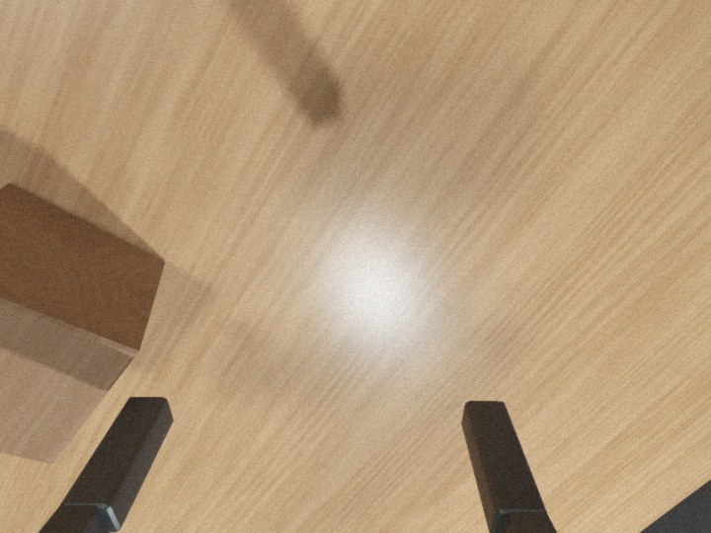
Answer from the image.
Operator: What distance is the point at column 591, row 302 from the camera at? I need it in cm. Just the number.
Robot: 19.0
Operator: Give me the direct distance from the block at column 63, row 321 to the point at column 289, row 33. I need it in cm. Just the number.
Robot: 8.7
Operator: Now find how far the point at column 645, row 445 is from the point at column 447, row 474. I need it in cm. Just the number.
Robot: 14.4
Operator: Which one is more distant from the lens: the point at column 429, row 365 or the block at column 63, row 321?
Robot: point at column 429, row 365
